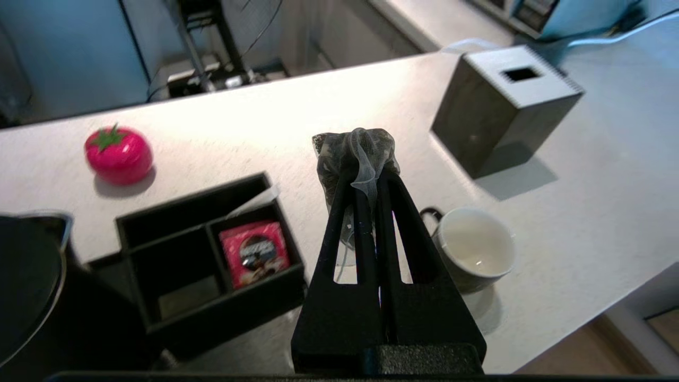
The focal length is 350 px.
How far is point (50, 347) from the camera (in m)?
0.232
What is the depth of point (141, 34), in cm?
146.0
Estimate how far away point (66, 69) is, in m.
1.403
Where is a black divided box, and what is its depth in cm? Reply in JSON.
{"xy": [197, 312], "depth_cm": 34.0}
